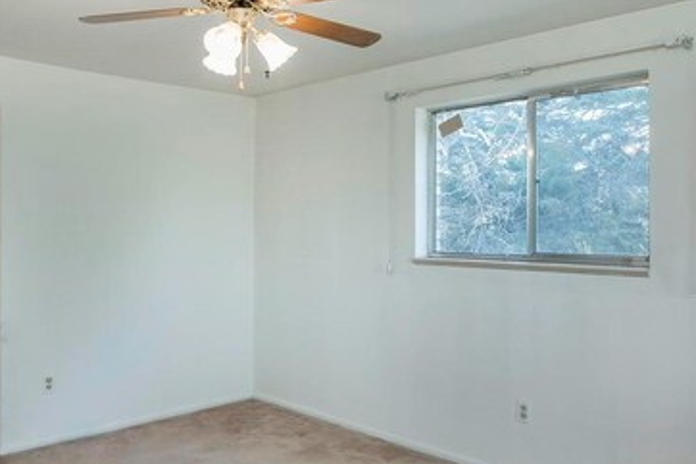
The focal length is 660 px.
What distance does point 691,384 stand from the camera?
302 centimetres

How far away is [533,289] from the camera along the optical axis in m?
3.58

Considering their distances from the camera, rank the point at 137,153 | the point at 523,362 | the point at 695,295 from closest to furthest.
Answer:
the point at 695,295, the point at 523,362, the point at 137,153

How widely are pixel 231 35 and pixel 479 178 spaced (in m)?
2.04

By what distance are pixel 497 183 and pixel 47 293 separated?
9.25ft

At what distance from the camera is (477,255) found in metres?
3.94

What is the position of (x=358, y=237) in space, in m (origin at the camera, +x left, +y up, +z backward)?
(-0.06, -0.05, -4.47)

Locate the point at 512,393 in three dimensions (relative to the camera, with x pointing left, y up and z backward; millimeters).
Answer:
(-892, -887, -3632)

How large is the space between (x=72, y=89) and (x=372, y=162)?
6.46ft

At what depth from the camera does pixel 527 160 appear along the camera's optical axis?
3.70 m

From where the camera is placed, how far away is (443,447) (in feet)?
12.9

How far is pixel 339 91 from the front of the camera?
460cm

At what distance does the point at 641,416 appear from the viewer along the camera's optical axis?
10.4ft

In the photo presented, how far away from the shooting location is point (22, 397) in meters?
3.89

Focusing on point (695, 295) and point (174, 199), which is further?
point (174, 199)

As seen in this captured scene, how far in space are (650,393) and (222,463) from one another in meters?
2.28

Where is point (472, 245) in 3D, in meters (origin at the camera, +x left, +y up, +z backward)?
(-0.73, -0.09, -4.00)

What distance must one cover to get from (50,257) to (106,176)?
653 millimetres

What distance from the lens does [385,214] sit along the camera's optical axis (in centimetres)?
430

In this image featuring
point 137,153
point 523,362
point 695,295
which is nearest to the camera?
point 695,295

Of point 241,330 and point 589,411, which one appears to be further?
point 241,330

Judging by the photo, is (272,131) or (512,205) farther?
(272,131)

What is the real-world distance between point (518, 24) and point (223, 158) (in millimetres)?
2470
